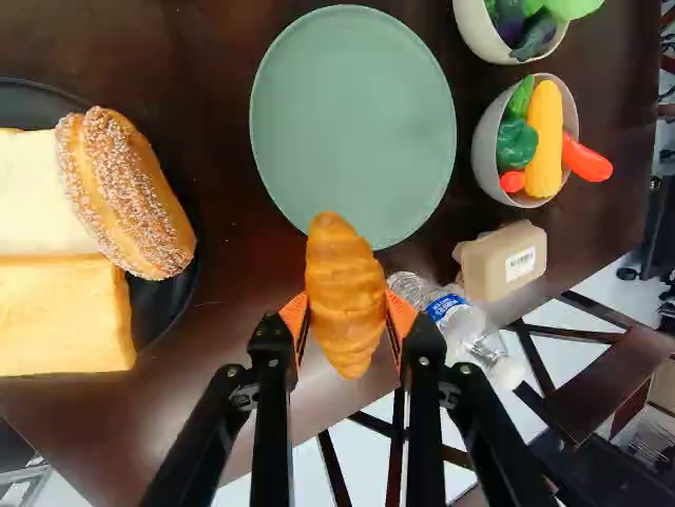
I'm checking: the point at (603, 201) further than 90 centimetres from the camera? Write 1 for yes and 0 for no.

0

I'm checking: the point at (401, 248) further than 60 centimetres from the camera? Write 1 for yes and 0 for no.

0

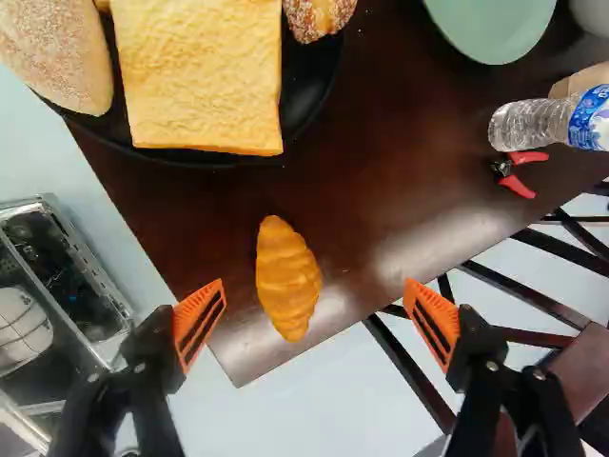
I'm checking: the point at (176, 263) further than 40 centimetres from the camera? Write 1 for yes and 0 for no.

0

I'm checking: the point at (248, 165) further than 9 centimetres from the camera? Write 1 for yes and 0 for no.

1

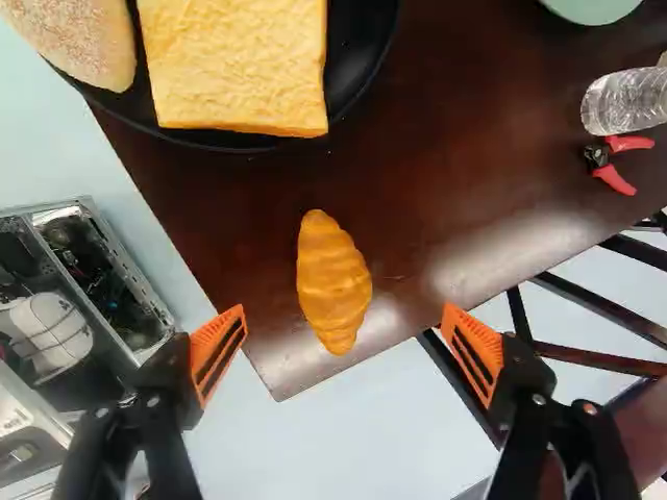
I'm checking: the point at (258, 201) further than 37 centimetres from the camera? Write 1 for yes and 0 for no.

0

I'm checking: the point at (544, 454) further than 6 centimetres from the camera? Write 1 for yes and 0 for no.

1

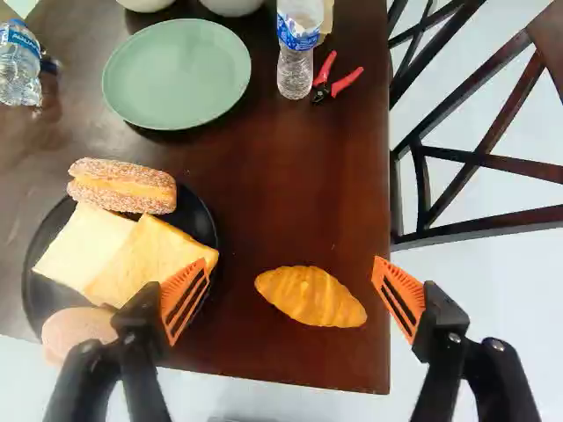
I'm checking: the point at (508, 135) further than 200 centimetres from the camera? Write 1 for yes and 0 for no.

0

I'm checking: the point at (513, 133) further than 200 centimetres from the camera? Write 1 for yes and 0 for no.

0

